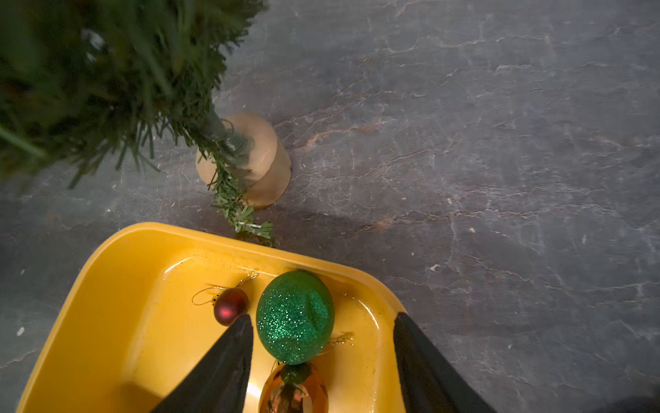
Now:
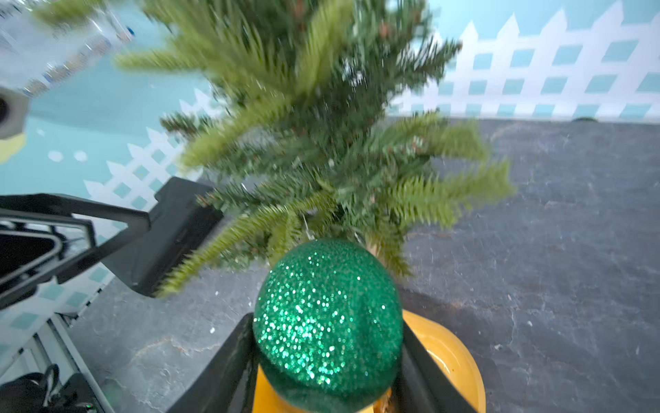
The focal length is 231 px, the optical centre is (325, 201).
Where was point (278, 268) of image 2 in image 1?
moved
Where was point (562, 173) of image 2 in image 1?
[516, 25]
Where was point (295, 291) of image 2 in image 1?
moved
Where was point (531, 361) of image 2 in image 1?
[472, 277]
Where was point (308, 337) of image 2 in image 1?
moved
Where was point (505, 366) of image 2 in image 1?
[442, 290]
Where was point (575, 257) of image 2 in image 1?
[526, 136]
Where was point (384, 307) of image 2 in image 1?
moved
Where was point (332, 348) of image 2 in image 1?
moved
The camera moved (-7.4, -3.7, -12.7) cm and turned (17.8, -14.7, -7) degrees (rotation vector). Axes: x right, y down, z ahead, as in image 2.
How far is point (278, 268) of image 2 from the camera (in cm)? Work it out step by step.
Match in image 1: it moved, so can't triangulate
Depth by eye: about 8.3 cm
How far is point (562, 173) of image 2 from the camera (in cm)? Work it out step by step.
Match in image 1: (516, 25)
Lens distortion: small, but non-square pixels can throw off triangulation
Depth by eye: about 36.9 cm
